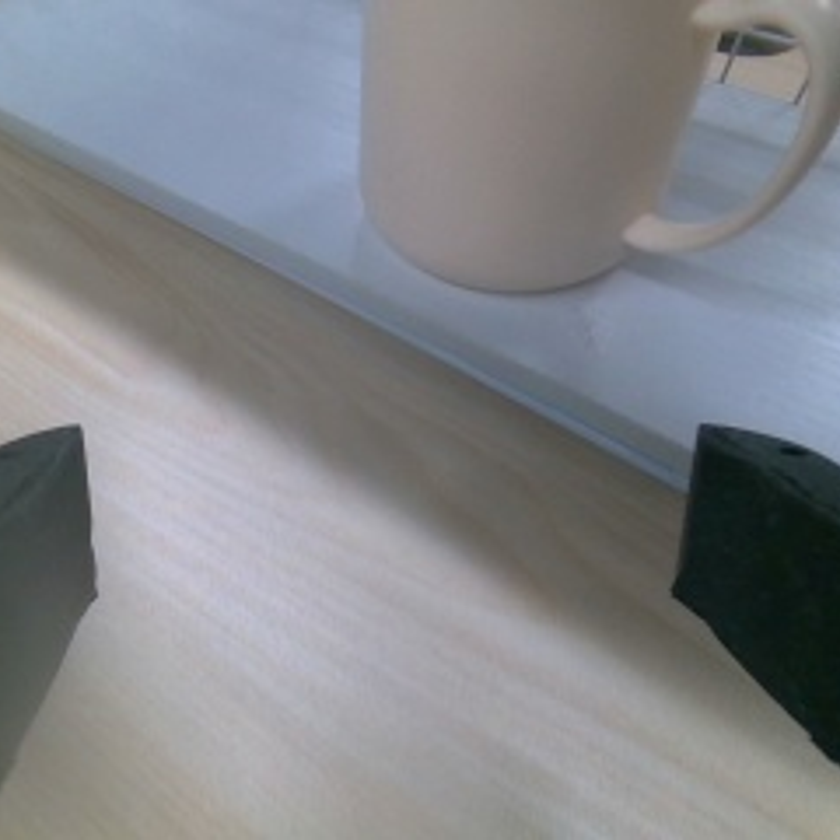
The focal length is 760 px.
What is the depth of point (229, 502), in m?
0.191
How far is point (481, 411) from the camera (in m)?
0.203
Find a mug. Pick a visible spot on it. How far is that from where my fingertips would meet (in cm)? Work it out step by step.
Where the fingertips would meet: at (377, 463), depth ≈ 11.2 cm
Mug: at (530, 134), depth ≈ 16.3 cm
Forward = object depth − fingertip depth = 16.3 − 11.2 = 5.1 cm
Right of the fingertips ≈ 3.7 cm
Down from the fingertips ≈ -6.8 cm
Total distance = √(forward² + right² + down²) = √(5.1² + 3.7² + (-6.8)²) = 9.3 cm
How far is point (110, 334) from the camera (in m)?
0.228
